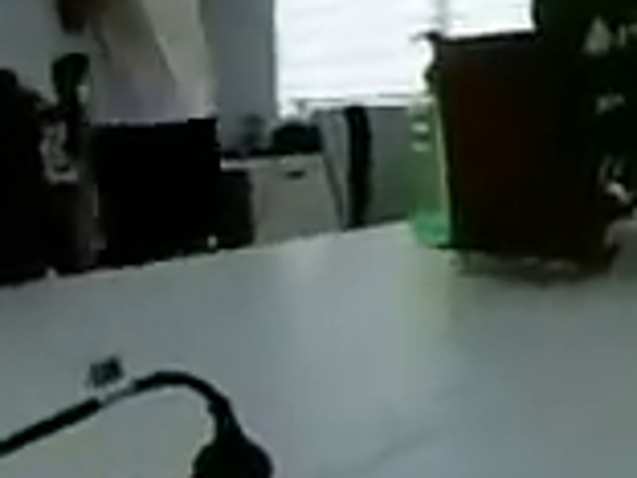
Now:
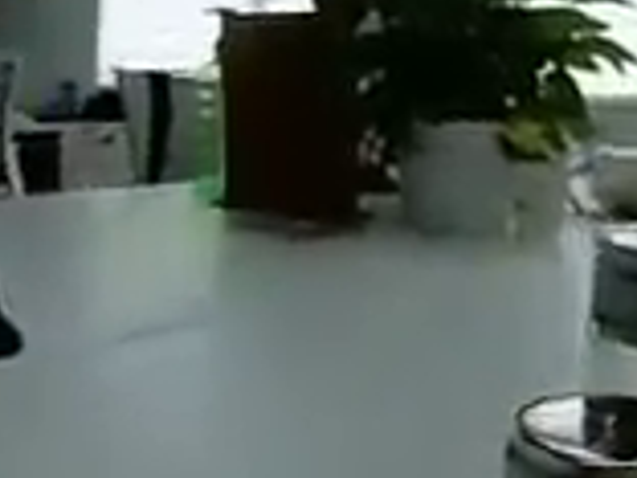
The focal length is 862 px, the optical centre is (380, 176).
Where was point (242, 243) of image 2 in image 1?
[482, 291]
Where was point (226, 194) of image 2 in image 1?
[453, 234]
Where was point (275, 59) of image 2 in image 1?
[496, 84]
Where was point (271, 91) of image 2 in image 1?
[496, 119]
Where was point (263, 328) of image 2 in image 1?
[554, 415]
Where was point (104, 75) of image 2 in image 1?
[286, 107]
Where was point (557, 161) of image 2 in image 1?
out of view
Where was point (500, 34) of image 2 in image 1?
out of view
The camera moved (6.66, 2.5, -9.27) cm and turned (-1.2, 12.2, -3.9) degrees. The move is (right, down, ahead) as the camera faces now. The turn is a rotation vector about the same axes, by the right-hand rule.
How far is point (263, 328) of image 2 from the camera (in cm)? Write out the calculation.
Same point in image 1: (554, 415)
Lens distortion: too large to triangulate
Depth by eye ≈ 56.4 cm
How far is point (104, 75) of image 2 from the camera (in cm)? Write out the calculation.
Same point in image 1: (286, 107)
Lens distortion: too large to triangulate
Depth by eye ≈ 430.1 cm
